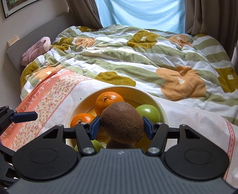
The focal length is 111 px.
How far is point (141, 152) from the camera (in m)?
0.057
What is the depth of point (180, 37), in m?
0.807
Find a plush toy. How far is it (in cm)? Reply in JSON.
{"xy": [37, 49], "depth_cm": 85.6}
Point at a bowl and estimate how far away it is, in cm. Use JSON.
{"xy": [160, 107], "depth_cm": 19.9}
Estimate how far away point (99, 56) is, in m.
0.804
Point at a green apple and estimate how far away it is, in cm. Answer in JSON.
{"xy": [150, 112], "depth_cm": 17.7}
